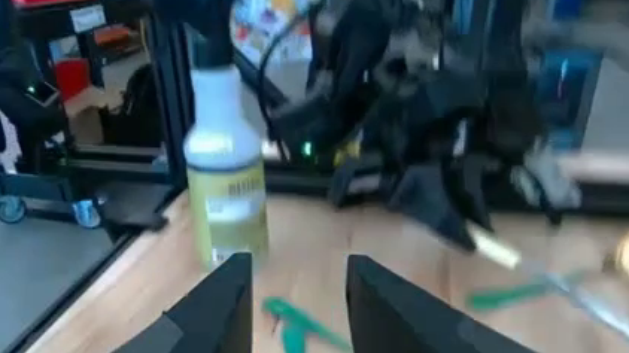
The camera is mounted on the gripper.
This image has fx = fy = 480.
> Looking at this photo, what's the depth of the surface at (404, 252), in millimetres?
482 mm
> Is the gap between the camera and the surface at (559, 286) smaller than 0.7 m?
yes
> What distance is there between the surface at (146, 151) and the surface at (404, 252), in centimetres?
41.4 cm
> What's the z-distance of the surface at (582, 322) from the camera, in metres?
0.394 m
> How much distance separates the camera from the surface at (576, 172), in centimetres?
62.3 cm
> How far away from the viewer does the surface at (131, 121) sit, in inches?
88.1 in
